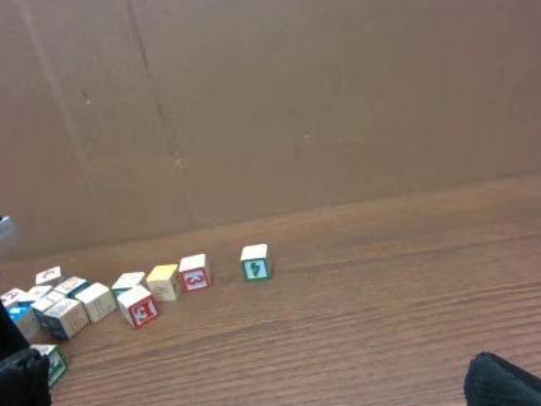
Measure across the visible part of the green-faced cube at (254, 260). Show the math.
True span ≈ 4.1 cm
Edges: (253, 245), (257, 280)
Span in the image = √((257 − 253)² + (280 − 245)²) = 35 px
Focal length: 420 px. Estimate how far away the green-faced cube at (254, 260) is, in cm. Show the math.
Distance from the camera = focal length × true span ÷ span in the image = 420 × 4.1 ÷ 35 = 49.2 cm
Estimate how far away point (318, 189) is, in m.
0.62
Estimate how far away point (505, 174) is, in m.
0.60
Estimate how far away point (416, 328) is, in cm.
36.1
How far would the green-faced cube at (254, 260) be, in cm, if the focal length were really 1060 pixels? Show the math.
Distance from the camera = focal length × true span ÷ span in the image = 1060 × 4.1 ÷ 35 = 124.2 cm
